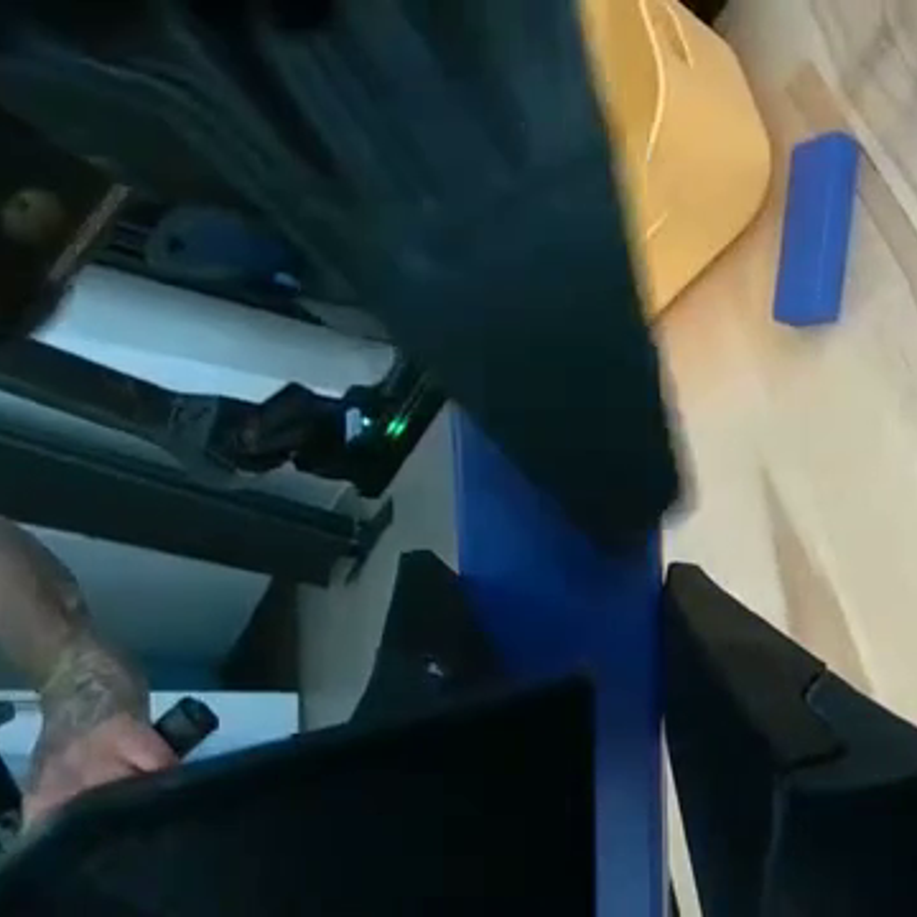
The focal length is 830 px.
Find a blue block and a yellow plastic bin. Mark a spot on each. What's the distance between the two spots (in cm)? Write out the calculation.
Blue block: at (816, 225), depth ≈ 33.8 cm
Yellow plastic bin: at (681, 113), depth ≈ 33.3 cm
Difference across the image ≈ 7.1 cm
Depth difference = 33.8 - 33.3 = 0.5 cm
Straight-line distance = sqrt(difference across the image^2 + depth difference^2) = sqrt(7.1^2 + 0.5^2) = 7.1 cm
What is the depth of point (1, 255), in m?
0.129
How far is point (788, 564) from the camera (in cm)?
33.5
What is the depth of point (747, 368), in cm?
37.5
